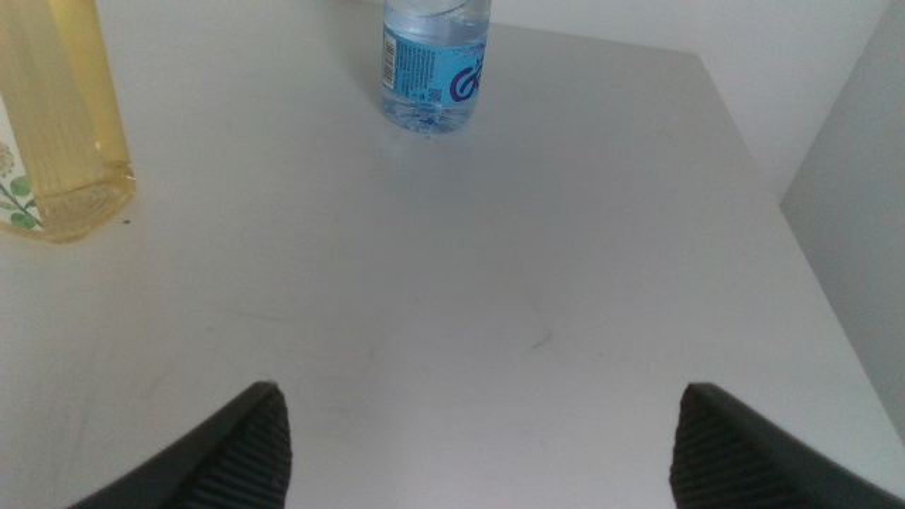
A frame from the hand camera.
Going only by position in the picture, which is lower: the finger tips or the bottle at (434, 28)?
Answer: the finger tips
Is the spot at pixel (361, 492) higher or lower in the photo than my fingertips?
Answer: lower
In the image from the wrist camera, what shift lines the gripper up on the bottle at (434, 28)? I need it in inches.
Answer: left 0.7, up 2.7
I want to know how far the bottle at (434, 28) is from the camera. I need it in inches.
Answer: 14.8
